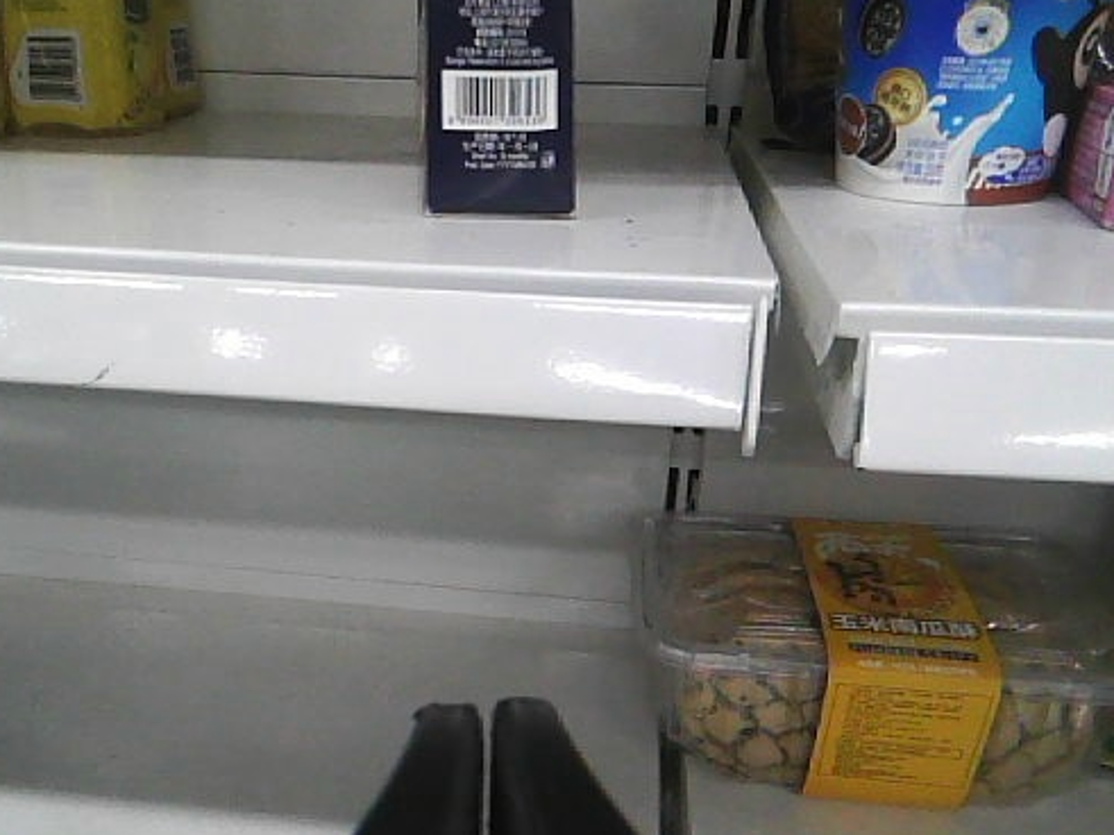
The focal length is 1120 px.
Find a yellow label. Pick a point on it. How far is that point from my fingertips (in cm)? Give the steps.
Where the fingertips would meet: at (479, 781), depth ≈ 12.0 cm
Yellow label: at (915, 675), depth ≈ 49.2 cm
Forward = object depth − fingertip depth = 49.2 − 12.0 = 37.2 cm
Right of the fingertips ≈ 19.0 cm
Down from the fingertips ≈ 4.6 cm
Distance = √(forward² + right² + down²) = √(37.2² + 19.0² + 4.6²) = 42.0 cm
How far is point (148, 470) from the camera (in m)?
0.704
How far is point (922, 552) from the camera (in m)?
0.585
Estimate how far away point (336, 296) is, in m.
0.266
